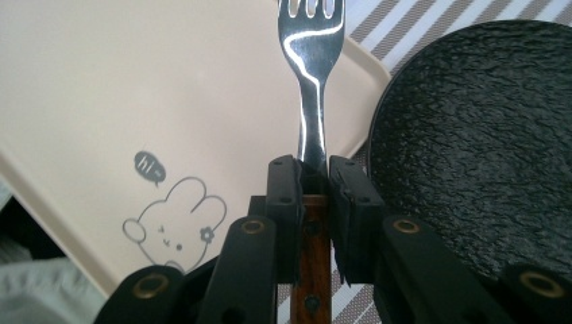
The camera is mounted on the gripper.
### How far back from the lens is the beige tray seen at column 135, row 87, in m?
0.249 m

### the depth at the black plate seen at column 486, row 142, in m?
0.213 m

### Which of the two, the spot at column 225, row 201 or the fork seen at column 310, row 87, is further from the camera?
The spot at column 225, row 201

### How far into the scene is the spot at column 234, row 134, counting from the camera, in m?
0.236 m

### Say the depth of the spot at column 431, row 172. (Unit: m)
0.210 m

